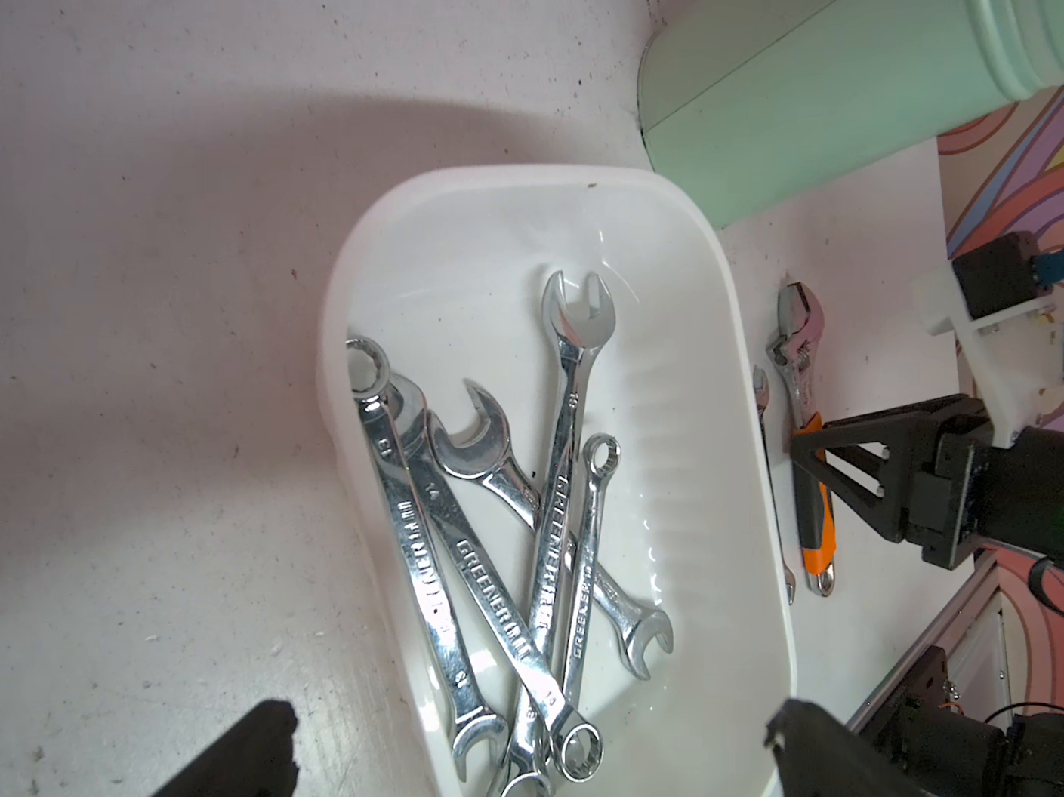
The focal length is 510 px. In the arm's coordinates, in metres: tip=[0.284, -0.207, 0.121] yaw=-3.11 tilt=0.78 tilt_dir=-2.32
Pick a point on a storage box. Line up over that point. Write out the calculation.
Storage box: at (741, 376)
Going straight down, the gripper lands at: (361, 608)
Offset right in the picture ≈ 0.137 m
Offset up in the picture ≈ 0.084 m
Picture right, in the arm's axes = (cos(yaw), sin(yaw)) = (cos(-3.11), sin(-3.11)) = (-1.000, -0.032)
Picture up, in the arm's axes = (-sin(yaw), cos(yaw)) = (0.032, -1.000)
Move = offset right × picture right + offset up × picture up = 0.137 × (-1.000, -0.032) + 0.084 × (0.032, -1.000) = (-0.134, -0.088) m
Target = tip + move = (0.284, -0.207) + (-0.134, -0.088) = (0.150, -0.295) m
Length of the move = √((-0.134)² + (-0.088)²) = 0.160 m
Lined up before moving (within 0.02 m)? 0.160 ≥ 0.02, so no
